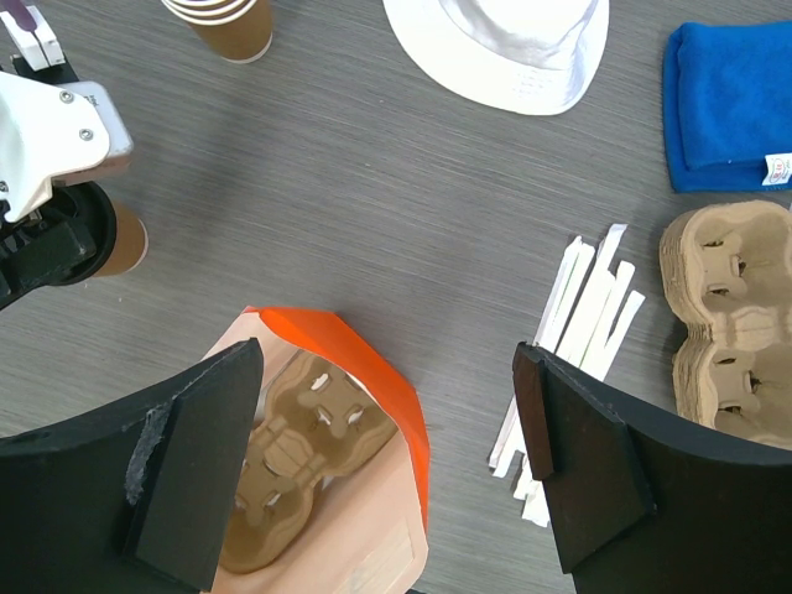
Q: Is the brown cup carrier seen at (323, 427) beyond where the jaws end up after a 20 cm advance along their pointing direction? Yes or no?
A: No.
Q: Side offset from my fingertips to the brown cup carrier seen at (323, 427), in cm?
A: 6.6 cm to the left.
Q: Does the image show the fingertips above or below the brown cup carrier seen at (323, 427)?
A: Above.
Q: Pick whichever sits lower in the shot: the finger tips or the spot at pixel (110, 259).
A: The finger tips.
